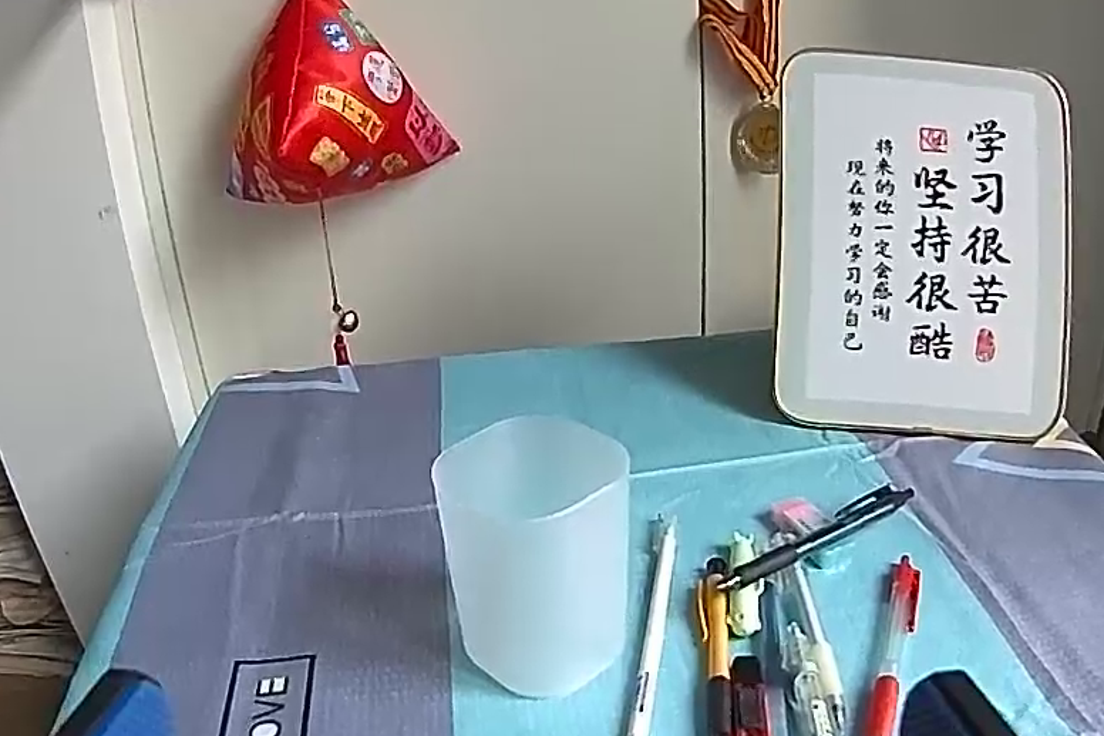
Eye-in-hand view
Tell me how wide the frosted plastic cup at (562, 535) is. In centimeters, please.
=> 7.1 cm, roughly.
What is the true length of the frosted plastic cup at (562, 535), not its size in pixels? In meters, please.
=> I'd put the frosted plastic cup at (562, 535) at 0.117 m.
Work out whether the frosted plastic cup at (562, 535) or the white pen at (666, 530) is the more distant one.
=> The white pen is further.
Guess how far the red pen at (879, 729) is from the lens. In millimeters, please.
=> 313 mm from the camera.
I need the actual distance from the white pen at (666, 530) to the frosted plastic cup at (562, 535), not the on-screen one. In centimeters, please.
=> Close to 14.2 cm.
